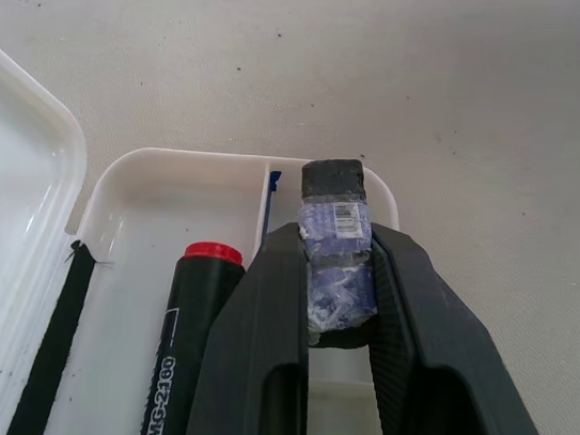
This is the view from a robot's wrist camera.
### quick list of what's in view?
Gripper, wrapped eraser-like block, red-topped black marker, thin blue item, white trays

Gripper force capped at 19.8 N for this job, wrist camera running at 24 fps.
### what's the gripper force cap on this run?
The gripper force is capped at 19.8 N.

### Tell me how far into the scene the spot at (x=507, y=305) sits, measured from the camera.
0.12 m

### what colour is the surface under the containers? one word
White

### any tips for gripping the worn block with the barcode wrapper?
Grip gently, wrapper looks worn

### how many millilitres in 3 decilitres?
300 mL

### Which is closest to the camera between the thin blue stick at (x=270, y=199) and the short marker at (x=185, y=332)?
the short marker

